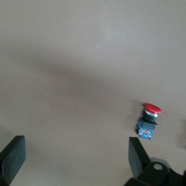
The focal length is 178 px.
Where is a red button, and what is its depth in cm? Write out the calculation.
Position in the image: (149, 121)
Edges: (141, 137), (154, 105)
Size in pixels = sqrt((154 - 141)^2 + (137 - 105)^2) = 35 px
Real size: about 8.2 cm
Distance = focal length * real size / size in pixels = 178 * 8.2 / 35 = 41.7 cm
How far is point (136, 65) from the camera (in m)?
0.413
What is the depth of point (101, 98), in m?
0.428
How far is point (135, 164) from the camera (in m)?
0.127
